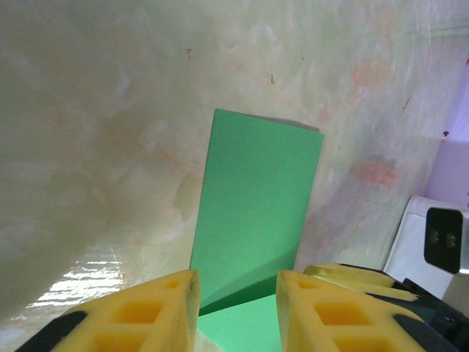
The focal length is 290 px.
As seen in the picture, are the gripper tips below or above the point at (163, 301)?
above

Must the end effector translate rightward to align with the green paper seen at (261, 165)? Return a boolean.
true

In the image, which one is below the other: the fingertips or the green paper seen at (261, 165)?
the fingertips

